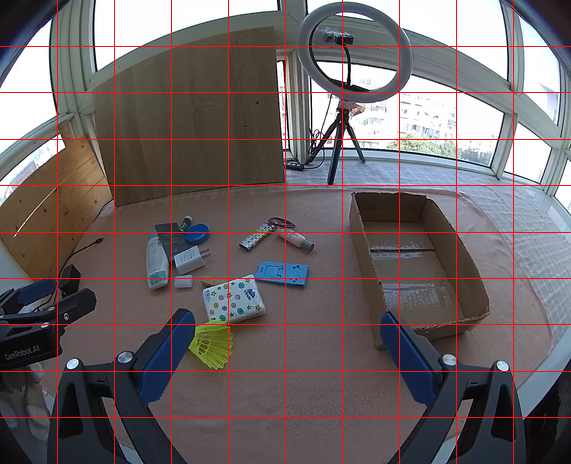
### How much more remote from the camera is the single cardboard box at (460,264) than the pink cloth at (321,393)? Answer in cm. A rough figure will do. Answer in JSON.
{"value_cm": 6}

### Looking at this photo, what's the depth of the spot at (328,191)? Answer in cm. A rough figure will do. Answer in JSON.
{"value_cm": 50}

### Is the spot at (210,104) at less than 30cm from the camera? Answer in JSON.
{"value": false}

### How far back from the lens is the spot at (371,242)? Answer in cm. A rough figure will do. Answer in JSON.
{"value_cm": 37}

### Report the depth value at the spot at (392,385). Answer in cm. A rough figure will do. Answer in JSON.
{"value_cm": 21}

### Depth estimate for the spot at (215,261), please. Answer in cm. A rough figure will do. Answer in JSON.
{"value_cm": 37}

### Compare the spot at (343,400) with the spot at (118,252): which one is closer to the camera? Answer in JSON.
{"value": "spot at (343,400)"}

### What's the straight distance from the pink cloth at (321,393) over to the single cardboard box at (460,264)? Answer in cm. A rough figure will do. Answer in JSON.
{"value_cm": 28}

